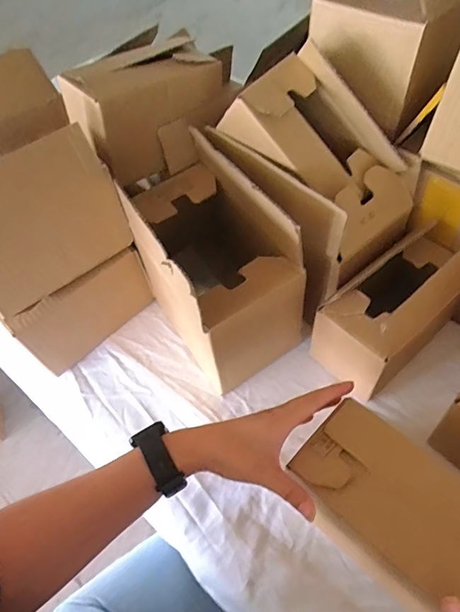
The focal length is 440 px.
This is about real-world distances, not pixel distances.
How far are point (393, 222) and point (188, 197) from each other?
24.8 centimetres

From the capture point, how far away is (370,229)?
498mm

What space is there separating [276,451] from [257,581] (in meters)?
0.173

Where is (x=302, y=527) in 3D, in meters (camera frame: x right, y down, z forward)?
(0.078, 0.240, 0.477)

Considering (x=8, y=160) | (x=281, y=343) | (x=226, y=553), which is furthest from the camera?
(x=281, y=343)

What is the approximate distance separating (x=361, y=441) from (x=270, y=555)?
0.554ft

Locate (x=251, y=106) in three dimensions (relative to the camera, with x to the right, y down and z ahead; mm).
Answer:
(23, -210, 465)

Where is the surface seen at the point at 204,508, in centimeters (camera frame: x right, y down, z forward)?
(-2.8, 23.0, 50.1)

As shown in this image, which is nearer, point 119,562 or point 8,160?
point 8,160

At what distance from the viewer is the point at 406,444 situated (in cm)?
40.5

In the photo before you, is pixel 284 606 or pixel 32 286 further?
pixel 32 286

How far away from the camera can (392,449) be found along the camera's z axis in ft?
1.327

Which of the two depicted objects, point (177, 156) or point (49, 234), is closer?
point (49, 234)

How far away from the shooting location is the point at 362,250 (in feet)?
1.657

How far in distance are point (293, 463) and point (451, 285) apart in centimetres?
26.6

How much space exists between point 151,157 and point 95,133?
0.252ft

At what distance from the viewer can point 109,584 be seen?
55.9 cm

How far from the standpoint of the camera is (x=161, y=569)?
1.816 feet

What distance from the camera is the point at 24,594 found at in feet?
1.057

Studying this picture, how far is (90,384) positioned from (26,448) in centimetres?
76.7

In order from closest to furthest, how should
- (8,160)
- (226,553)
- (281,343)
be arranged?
1. (8,160)
2. (226,553)
3. (281,343)

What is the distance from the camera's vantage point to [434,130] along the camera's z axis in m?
0.451

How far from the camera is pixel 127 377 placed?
600 millimetres
